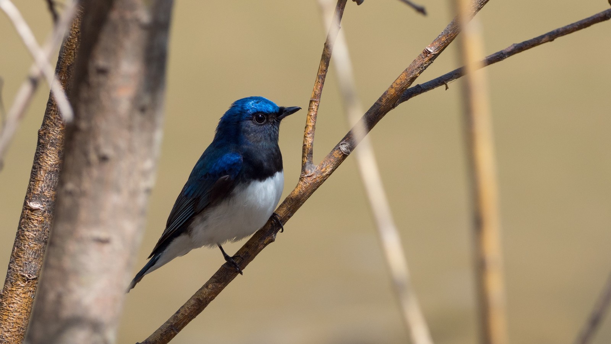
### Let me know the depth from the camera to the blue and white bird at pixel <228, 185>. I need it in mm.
507 mm

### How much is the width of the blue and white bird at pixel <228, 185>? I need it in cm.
5.2 cm

